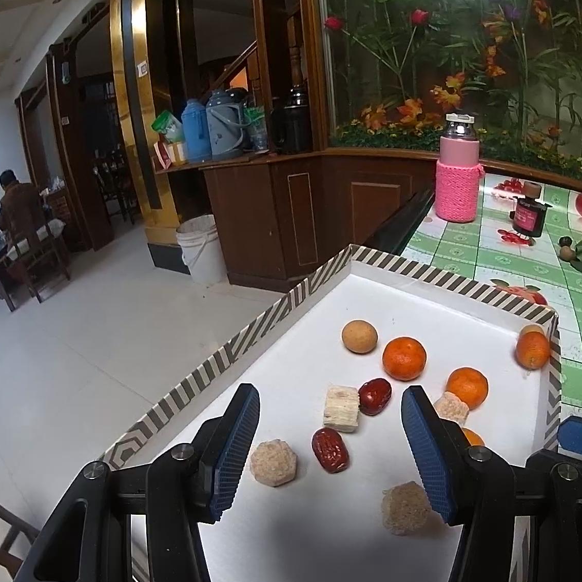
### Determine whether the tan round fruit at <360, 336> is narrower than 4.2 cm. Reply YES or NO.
YES

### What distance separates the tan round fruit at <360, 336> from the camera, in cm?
I'd estimate 24.0 cm.

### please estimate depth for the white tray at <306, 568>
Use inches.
About 5.0 in from the camera.

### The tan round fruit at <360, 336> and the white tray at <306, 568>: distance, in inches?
They're about 6.6 in apart.

